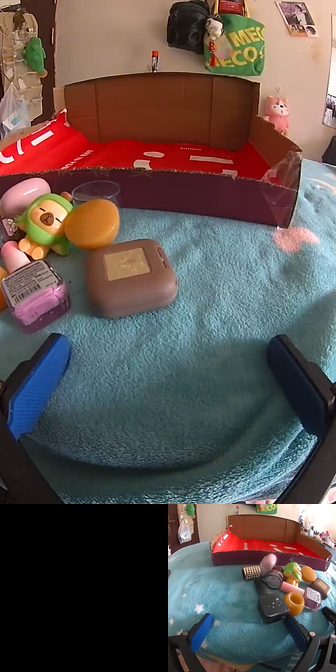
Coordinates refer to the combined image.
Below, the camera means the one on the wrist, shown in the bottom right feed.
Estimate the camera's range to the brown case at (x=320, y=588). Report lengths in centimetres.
13cm or so.
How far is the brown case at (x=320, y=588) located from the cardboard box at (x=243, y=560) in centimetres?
Roughly 18cm.
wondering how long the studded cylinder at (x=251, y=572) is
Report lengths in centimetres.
Somewhere around 3cm.
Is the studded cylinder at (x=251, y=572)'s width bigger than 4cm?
No.
